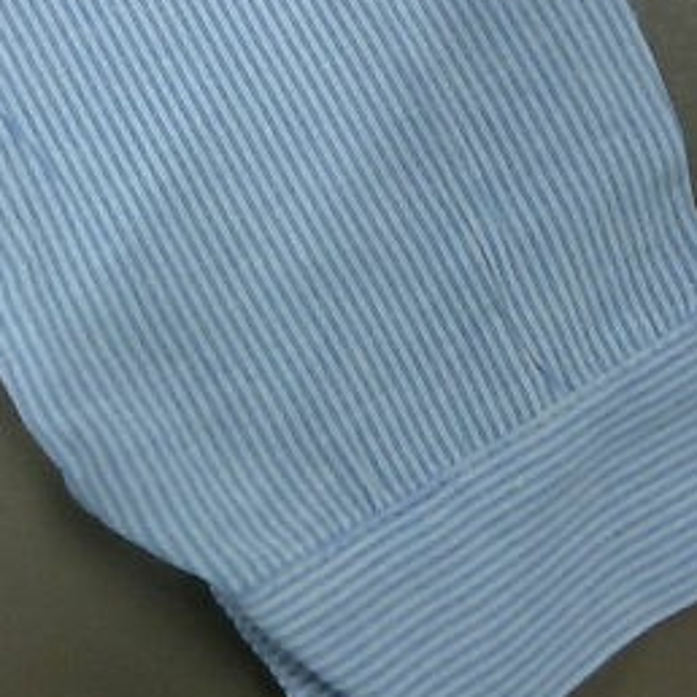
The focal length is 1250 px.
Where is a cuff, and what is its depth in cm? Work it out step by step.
Pixel: (471, 603)
Endpoints: (477, 457), (601, 663)
Size in the image = √((601 − 477)² + (663 − 457)²) = 240 px
Actual size ≈ 4.1 cm
Depth = focal length × actual size / size in the image = 1250 × 4.1 / 240 = 21.4 cm
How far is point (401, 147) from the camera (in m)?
0.216
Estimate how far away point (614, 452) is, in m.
0.218
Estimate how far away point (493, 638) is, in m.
0.209
